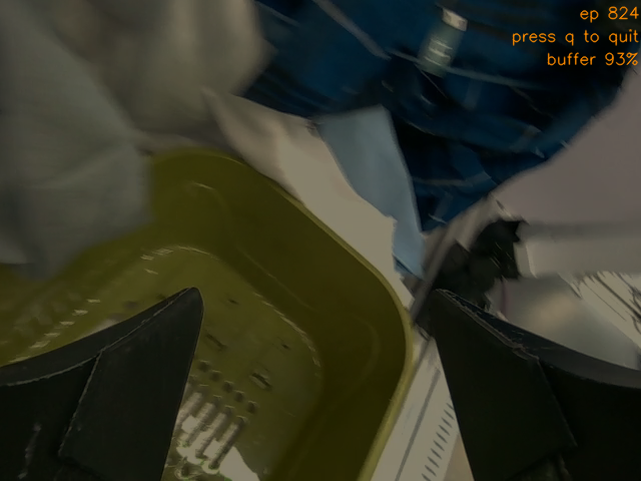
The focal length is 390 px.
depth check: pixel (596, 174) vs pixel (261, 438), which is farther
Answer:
pixel (596, 174)
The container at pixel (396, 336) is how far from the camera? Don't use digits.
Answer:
thirteen inches
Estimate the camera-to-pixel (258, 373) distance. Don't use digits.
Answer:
sixteen inches
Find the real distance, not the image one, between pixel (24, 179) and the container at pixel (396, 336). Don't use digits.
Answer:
eleven inches
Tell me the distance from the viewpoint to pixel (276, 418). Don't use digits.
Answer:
sixteen inches
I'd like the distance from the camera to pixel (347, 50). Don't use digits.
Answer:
nine inches
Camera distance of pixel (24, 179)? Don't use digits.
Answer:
seven inches
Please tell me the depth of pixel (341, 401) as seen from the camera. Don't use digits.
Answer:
fifteen inches
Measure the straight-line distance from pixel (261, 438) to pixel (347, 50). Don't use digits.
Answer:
fourteen inches
